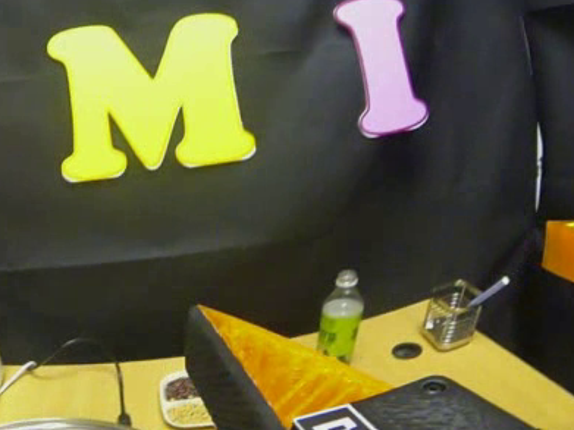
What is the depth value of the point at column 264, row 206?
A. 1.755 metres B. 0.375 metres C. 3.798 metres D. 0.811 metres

D

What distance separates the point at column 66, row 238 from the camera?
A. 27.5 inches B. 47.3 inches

A

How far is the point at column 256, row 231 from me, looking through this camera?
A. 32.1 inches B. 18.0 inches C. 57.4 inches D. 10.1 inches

A

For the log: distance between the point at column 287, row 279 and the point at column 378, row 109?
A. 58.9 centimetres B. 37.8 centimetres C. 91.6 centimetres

B

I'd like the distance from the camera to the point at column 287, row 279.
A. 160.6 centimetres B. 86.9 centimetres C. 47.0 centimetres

B

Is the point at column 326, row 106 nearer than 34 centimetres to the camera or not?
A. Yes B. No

B

